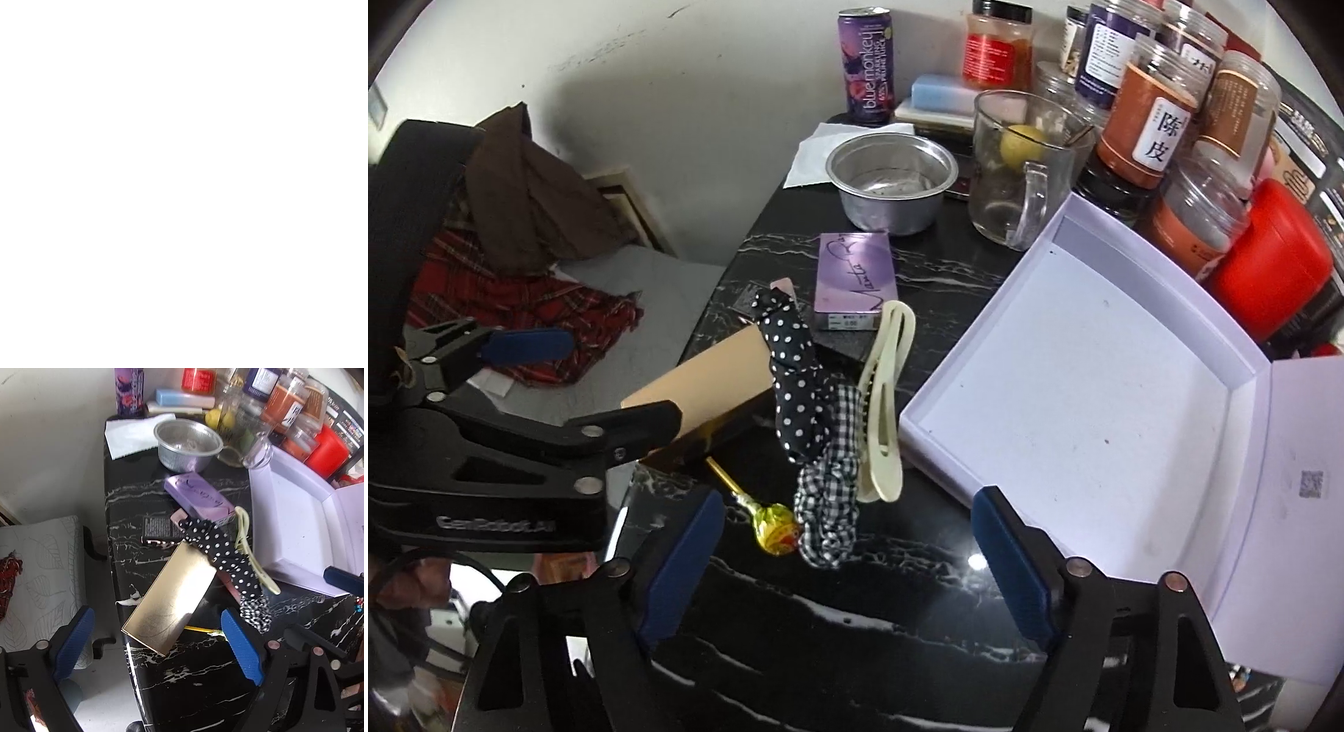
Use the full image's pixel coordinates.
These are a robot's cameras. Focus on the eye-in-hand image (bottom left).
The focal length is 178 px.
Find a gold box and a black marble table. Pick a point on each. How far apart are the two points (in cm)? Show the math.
Gold box: at (174, 597), depth ≈ 15.0 cm
Black marble table: at (186, 687), depth ≈ 15.7 cm
Gap in the image plane ≈ 11.0 cm
Depth gap = 15.7 - 15.0 = 0.7 cm
Straight-line distance = √(gap in the image plane² + depth gap²) = √(11.0² + 0.7²) = 11.0 cm
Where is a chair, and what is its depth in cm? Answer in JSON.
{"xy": [41, 565], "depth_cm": 46.1}
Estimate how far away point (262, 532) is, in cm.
19.4
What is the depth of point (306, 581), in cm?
17.3
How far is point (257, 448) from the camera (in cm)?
18.8
